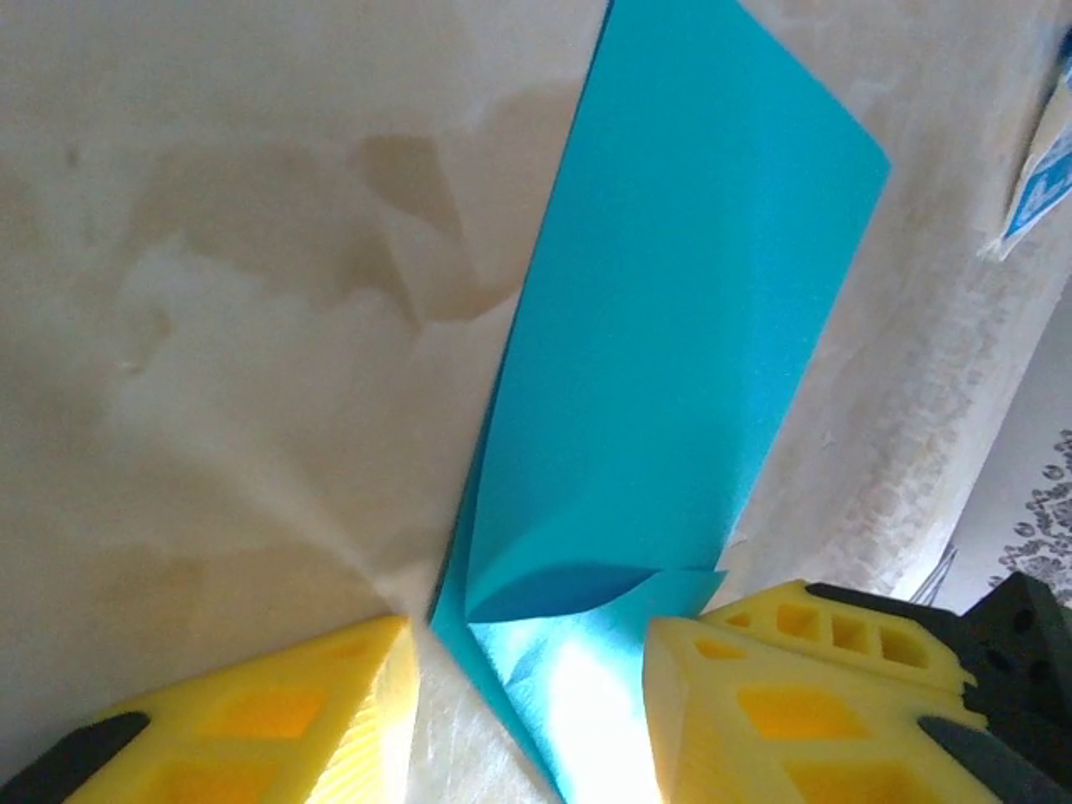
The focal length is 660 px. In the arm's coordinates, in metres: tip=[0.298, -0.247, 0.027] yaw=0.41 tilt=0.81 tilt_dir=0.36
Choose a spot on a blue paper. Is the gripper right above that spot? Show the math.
Blue paper: at (721, 183)
Where the gripper would land: (472, 604)
Offset right in the picture: about 0.054 m
Offset up in the picture: about 0.056 m
Picture right, in the arm's axes = (cos(yaw), sin(yaw)) = (cos(0.41), sin(0.41)) = (0.917, 0.399)
Picture up, in the arm's axes = (-sin(yaw), cos(yaw)) = (-0.399, 0.917)
Move = offset right * picture right + offset up * picture up = 0.054 * (0.917, 0.399) + 0.056 * (-0.399, 0.917) = (0.027, 0.073) m
New position = tip + move = (0.298, -0.247) + (0.027, 0.073) = (0.325, -0.174) m
Length of the move = sqrt(0.027^2 + 0.073^2) = 0.078 m
Lined up (within 0.02 m)? 0.078 >= 0.02, so no
